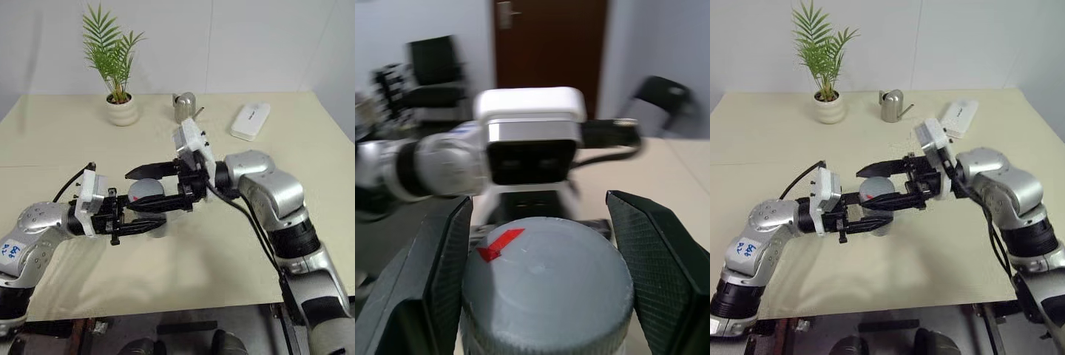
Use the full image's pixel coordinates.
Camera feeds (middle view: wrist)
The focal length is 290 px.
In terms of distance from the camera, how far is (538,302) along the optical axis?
2.80 inches

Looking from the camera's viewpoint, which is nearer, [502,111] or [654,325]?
[654,325]

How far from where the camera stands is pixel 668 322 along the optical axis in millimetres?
66

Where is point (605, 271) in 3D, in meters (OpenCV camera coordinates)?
(0.020, 0.025, 0.080)

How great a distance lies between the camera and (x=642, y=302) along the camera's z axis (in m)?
0.08

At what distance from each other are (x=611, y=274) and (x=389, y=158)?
26.6cm

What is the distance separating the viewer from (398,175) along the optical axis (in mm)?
281

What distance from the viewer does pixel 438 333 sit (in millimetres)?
61

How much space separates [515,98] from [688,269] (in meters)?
0.10

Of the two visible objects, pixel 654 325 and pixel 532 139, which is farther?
pixel 532 139

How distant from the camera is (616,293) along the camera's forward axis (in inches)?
2.96

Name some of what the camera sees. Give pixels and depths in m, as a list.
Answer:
- round grey ribbed screw lid [544, 284]: 0.075 m

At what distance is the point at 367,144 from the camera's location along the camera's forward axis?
0.987 ft

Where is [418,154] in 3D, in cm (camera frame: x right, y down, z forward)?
(-10.6, -2.2, 26.7)

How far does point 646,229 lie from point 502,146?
74mm

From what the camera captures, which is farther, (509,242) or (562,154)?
(562,154)

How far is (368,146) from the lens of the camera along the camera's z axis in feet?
0.97

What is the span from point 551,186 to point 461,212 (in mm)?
88
